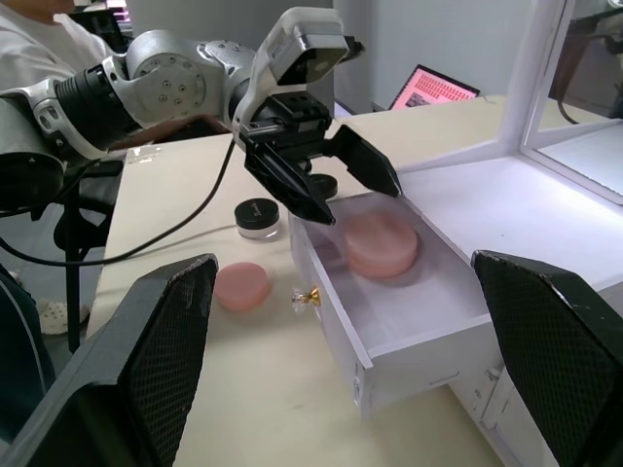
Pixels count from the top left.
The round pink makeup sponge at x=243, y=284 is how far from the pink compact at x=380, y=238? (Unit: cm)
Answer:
14.9
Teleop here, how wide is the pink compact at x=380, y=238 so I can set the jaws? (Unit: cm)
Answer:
5.2
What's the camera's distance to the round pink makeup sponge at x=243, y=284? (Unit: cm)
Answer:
36.3
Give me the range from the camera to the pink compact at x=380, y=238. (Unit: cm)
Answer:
28.0
